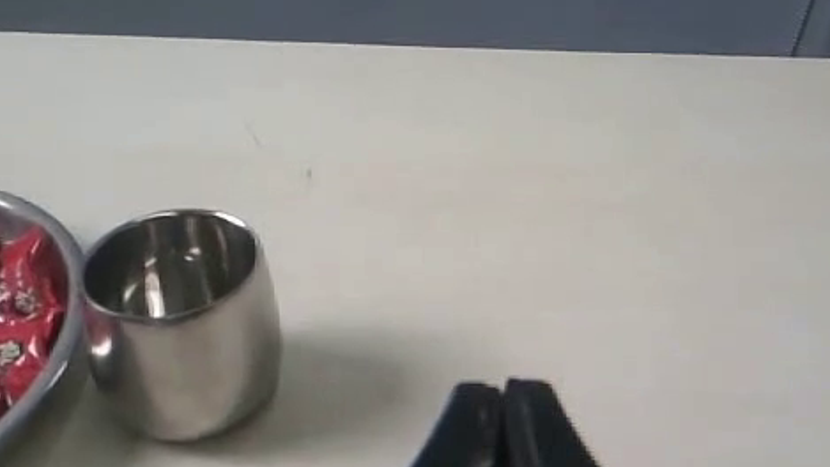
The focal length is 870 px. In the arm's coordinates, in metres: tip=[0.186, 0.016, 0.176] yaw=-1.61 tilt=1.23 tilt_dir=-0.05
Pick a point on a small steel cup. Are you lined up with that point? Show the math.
Small steel cup: at (209, 319)
Where the gripper would land if it went straight down: below the image
Gap right in the image ≈ -0.101 m
Gap up in the image ≈ 0.151 m
Image right, in the arm's axes = (cos(yaw), sin(yaw)) = (cos(-1.61), sin(-1.61)) = (-0.039, -0.999)
Image up, in the arm's axes = (-sin(yaw), cos(yaw)) = (0.999, -0.039)
Move = gap right · image right + gap up · image up = -0.101 · (-0.039, -0.999) + 0.151 · (0.999, -0.039) = (0.155, 0.095) m
Goal = tip + move = (0.186, 0.016) + (0.155, 0.095) = (0.341, 0.111) m
Length of the move = √(0.155² + 0.095²) = 0.182 m
Lined up (within 0.02 m)? 0.182 ≥ 0.02, so no
